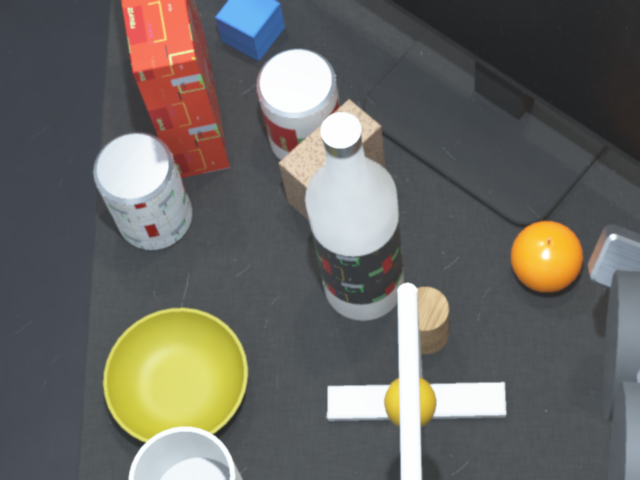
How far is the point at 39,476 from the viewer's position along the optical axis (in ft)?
7.047

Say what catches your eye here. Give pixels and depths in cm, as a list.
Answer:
- box [177,81]: 125.0 cm

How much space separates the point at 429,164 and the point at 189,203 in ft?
0.775

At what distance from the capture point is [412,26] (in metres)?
1.460

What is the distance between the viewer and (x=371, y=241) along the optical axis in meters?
1.176

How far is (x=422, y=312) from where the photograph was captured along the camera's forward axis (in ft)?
4.147

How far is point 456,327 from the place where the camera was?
1.321 metres

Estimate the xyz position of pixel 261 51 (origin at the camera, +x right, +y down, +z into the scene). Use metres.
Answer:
(-0.060, -0.192, 1.450)

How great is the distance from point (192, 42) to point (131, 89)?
9.51 inches

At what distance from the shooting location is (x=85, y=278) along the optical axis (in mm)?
2277

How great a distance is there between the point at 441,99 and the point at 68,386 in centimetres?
101.2

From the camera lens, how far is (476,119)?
139.8cm

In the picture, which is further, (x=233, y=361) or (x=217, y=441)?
(x=233, y=361)

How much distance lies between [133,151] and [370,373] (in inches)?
11.74

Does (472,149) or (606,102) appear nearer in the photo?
(606,102)

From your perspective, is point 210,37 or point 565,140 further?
point 210,37

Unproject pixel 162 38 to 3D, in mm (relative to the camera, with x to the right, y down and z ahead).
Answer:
(-137, -175, 1235)

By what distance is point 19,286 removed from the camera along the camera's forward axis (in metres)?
2.282
